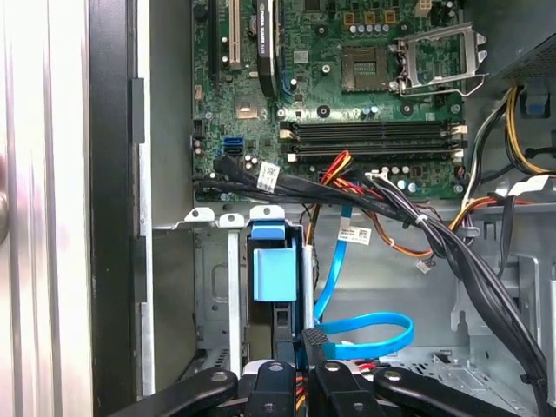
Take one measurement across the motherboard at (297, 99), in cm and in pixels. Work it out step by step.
Physical span ~ 24.0 cm
Edges: (195, 99), (461, 99)
Apparent span = 461 - 195 = 266 px
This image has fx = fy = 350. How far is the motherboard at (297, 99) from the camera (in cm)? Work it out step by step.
Depth = focal length * physical span / apparent span = 350 * 24.0 / 266 = 31.6 cm
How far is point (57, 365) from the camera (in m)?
0.339
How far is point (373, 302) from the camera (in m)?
0.324
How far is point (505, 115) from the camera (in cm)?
30.8
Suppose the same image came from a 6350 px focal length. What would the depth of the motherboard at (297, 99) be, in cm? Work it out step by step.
Depth = focal length * physical span / apparent span = 6350 * 24.0 / 266 = 572.9 cm
